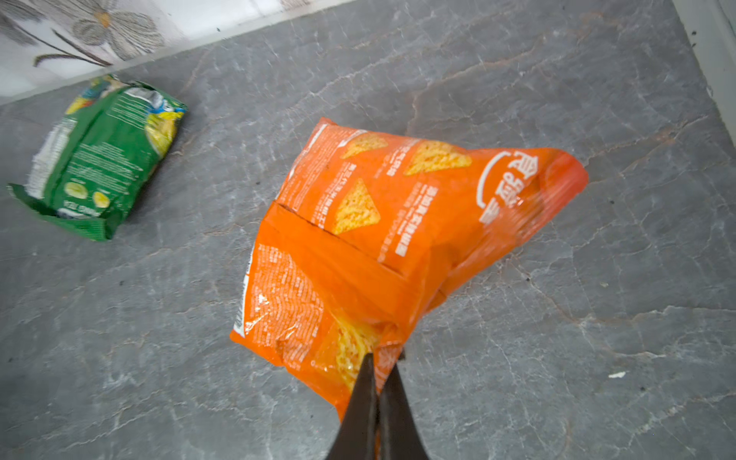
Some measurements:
Q1. Give me the range from the camera to the green packet at (103, 159). Roughly is fine.
A1. From where the picture was taken, the green packet at (103, 159) is about 9 inches away.

Q2. What's the depth to the surface at (183, 276)? Roughly is fine.
A2. Measured from the camera, the surface at (183, 276) is 9 inches away.

Q3. Looking at this photo, what's the depth of the surface at (567, 360)? Roughly is fine.
A3. In this image, the depth of the surface at (567, 360) is roughly 6 inches.

Q4. If I'm looking through this camera, how far away is the surface at (650, 294)? Roughly is fine.
A4. The estimated depth of the surface at (650, 294) from the camera is 6 inches.

Q5. Guess how far the surface at (378, 188) is from the lens. Roughly is fine.
A5. The surface at (378, 188) lies at roughly 4 inches from the camera.

